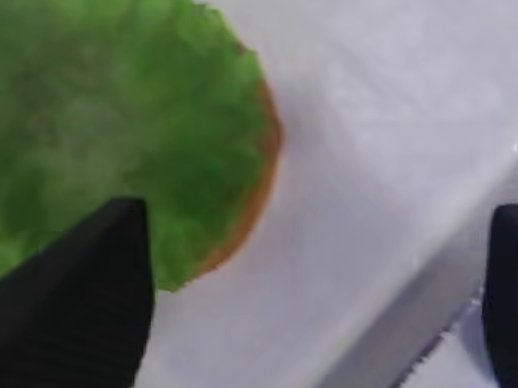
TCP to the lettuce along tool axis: 11.9 cm
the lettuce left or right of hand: Left
